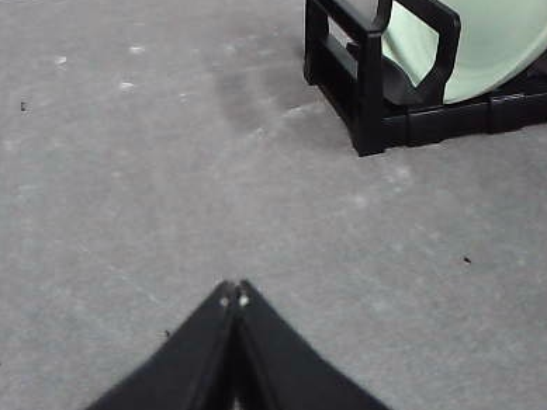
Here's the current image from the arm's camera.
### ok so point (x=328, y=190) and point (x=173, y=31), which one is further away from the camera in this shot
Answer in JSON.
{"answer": "point (x=173, y=31)"}

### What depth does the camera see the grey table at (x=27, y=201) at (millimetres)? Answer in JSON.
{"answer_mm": 356}

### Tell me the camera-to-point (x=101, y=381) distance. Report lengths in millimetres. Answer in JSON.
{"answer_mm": 257}

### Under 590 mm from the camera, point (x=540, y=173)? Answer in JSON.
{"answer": true}

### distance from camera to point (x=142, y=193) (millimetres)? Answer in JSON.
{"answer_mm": 362}

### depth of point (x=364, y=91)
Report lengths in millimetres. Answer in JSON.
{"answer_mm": 373}

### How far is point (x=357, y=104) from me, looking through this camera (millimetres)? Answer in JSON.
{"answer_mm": 386}

